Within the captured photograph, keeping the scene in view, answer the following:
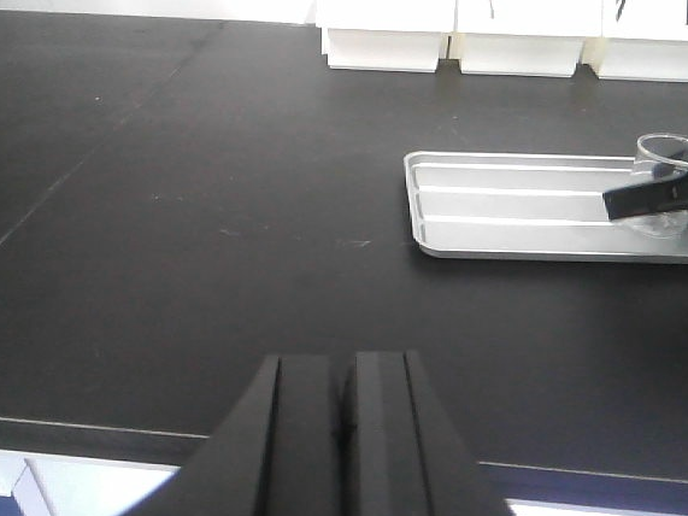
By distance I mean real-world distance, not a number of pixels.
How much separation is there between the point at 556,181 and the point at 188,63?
1.574ft

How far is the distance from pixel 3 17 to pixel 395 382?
1068mm

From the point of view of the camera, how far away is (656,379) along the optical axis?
312 mm

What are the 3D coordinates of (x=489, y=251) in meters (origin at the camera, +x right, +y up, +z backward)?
(0.095, 0.004, -0.388)

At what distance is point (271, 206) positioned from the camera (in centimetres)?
44.7

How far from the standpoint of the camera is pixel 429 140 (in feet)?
1.810

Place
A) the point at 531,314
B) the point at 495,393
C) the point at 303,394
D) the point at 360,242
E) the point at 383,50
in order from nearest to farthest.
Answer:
the point at 303,394 < the point at 495,393 < the point at 531,314 < the point at 360,242 < the point at 383,50

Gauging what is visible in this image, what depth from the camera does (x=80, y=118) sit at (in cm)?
58.3

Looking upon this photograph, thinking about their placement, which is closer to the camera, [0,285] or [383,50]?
[0,285]

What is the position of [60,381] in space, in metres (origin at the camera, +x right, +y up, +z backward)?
(-0.143, -0.062, -0.304)

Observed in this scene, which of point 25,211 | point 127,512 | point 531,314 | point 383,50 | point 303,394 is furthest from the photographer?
point 383,50

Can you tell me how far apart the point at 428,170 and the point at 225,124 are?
0.694ft

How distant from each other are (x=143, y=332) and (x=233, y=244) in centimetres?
9.5

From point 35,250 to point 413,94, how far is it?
1.374ft

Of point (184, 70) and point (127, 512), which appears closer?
point (127, 512)

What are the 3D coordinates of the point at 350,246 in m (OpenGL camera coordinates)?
(0.005, 0.008, -0.406)

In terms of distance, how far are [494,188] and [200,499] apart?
426 millimetres

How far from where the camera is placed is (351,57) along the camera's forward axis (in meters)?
0.701

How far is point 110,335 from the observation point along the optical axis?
331mm

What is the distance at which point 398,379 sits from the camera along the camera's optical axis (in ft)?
0.342

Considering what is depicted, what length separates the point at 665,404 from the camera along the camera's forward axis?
29.8 cm

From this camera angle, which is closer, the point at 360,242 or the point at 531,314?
the point at 531,314

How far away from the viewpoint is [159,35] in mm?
842
